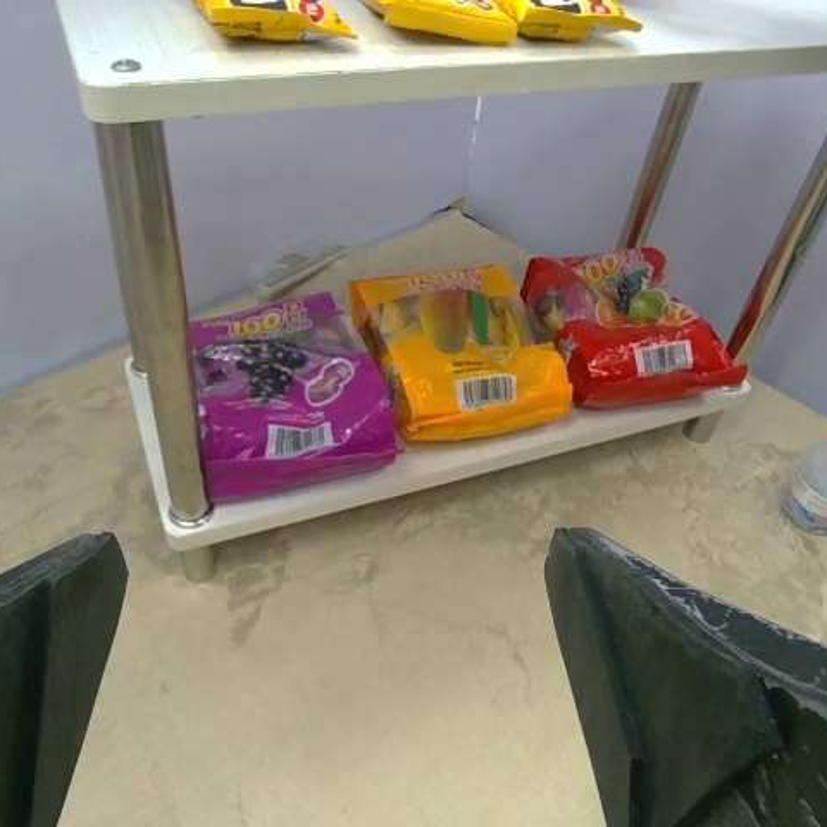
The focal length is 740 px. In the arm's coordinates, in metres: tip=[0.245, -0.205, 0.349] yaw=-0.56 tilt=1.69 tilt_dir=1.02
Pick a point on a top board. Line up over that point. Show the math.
Top board: at (164, 69)
Spot straight below the gripper: below the image
Gap right in the image ≈ -0.081 m
Gap up in the image ≈ 0.230 m
Image right, in the arm's axes = (cos(yaw), sin(yaw)) = (cos(-0.56), sin(-0.56)) = (0.847, -0.531)
Image up, in the arm's axes = (-sin(yaw), cos(yaw)) = (0.531, 0.847)
Move = gap right × image right + gap up × image up = -0.081 × (0.847, -0.531) + 0.230 × (0.531, 0.847) = (0.054, 0.238) m
Goal = tip + move = (0.245, -0.205) + (0.054, 0.238) = (0.299, 0.033) m
Distance to move = √(0.054² + 0.238²) = 0.244 m
Lined up before moving (within 0.02 m)? 0.244 ≥ 0.02, so no
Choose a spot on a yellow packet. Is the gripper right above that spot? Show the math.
Yellow packet: at (474, 378)
Spot straight below the gripper: below the image
Gap right in the image ≈ 0.091 m
Gap up in the image ≈ 0.319 m
Image right, in the arm's axes = (cos(yaw), sin(yaw)) = (cos(-0.56), sin(-0.56)) = (0.847, -0.531)
Image up, in the arm's axes = (-sin(yaw), cos(yaw)) = (0.531, 0.847)
Move = gap right × image right + gap up × image up = 0.091 × (0.847, -0.531) + 0.319 × (0.531, 0.847) = (0.246, 0.222) m
Goal = tip + move = (0.245, -0.205) + (0.246, 0.222) = (0.491, 0.017) m
Distance to move = √(0.246² + 0.222²) = 0.331 m
Lined up (within 0.02 m)? 0.331 ≥ 0.02, so no
